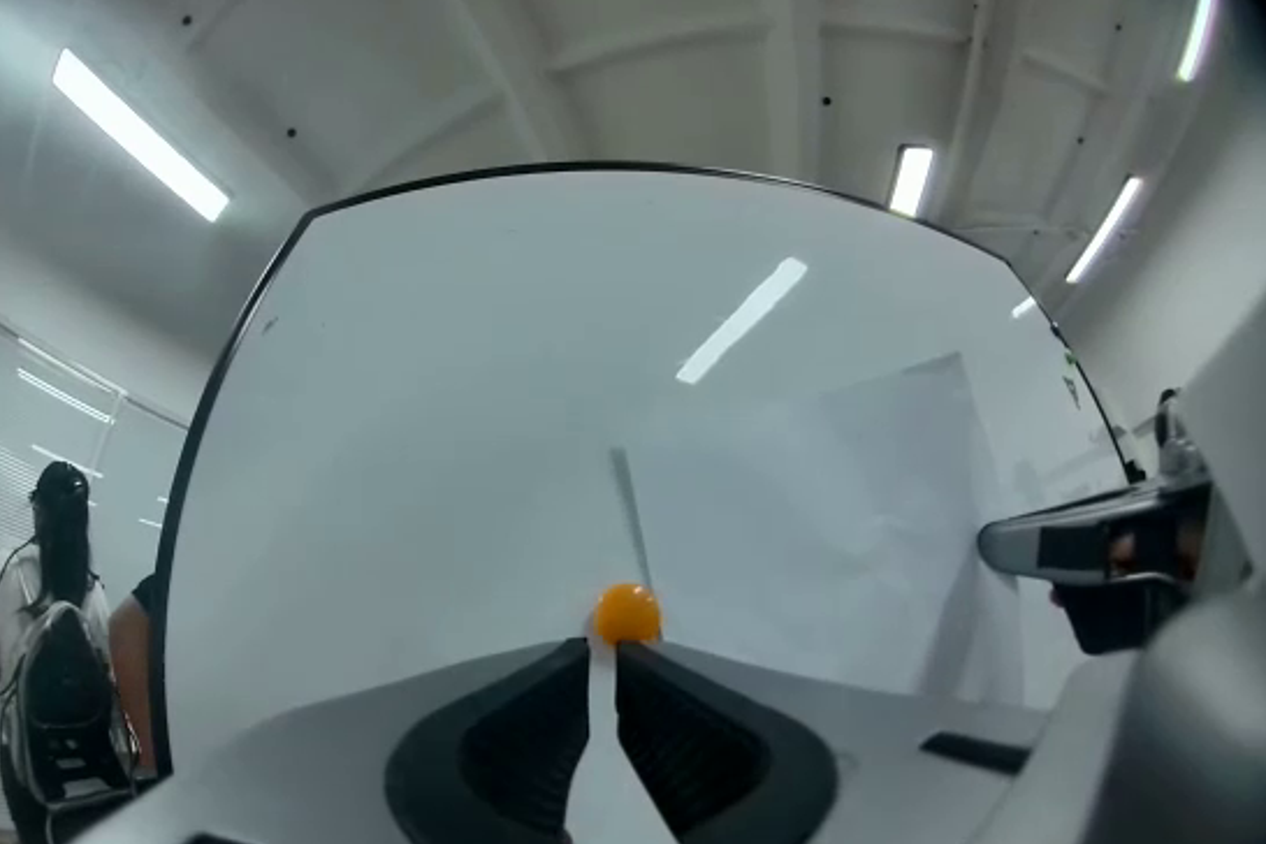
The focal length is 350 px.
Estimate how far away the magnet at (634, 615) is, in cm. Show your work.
Real size ≈ 2.9 cm
Endpoints: (592, 615), (659, 615)
Size in pixels = 659 - 592 = 67 px
Distance = focal length × real size / size in pixels = 350 × 2.9 / 67 = 15.1 cm
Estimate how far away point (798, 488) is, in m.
0.181
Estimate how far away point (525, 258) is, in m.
0.252
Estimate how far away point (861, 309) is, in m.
0.249
